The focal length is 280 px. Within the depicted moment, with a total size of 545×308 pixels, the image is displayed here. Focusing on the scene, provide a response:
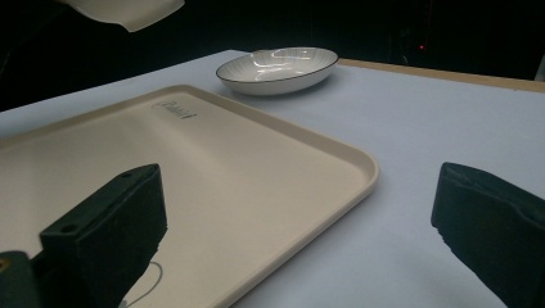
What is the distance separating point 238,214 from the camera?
19.0cm

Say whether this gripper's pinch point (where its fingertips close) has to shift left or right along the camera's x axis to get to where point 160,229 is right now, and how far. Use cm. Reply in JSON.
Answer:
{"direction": "left", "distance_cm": 4.2}

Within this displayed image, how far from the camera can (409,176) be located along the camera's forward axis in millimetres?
205

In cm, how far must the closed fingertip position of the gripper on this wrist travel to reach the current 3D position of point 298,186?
9.8

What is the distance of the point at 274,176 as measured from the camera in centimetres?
22.2

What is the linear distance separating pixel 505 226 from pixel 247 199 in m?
0.16

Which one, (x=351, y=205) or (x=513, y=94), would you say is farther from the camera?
(x=513, y=94)

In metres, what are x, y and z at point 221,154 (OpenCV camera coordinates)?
(-0.047, 0.001, 0.262)

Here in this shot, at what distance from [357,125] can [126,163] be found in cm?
23.0

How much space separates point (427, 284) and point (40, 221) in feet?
0.86

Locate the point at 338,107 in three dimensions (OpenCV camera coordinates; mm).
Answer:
(77, -54, 322)

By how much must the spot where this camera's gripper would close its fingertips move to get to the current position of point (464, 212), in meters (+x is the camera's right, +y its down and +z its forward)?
(0.041, 0.009, -0.041)

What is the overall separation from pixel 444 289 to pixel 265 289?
86mm

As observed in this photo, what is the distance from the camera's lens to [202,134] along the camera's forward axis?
304 mm

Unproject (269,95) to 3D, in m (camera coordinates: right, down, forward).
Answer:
(-0.004, -0.079, 0.379)

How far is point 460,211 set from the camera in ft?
0.24

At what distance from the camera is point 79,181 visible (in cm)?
25.2

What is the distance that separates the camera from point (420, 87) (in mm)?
341

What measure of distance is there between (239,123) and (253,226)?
157 mm

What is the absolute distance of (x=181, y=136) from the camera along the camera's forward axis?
305 mm

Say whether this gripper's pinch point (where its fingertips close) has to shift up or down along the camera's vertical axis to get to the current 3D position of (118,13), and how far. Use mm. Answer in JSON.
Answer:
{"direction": "up", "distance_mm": 123}

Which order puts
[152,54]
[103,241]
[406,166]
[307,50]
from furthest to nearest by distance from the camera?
[152,54] → [307,50] → [406,166] → [103,241]

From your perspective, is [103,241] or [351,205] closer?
[103,241]

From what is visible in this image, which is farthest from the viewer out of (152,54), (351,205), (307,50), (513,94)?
(152,54)

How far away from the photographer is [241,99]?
0.38 metres

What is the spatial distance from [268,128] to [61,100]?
16.29 inches

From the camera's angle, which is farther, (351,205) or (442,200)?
(351,205)
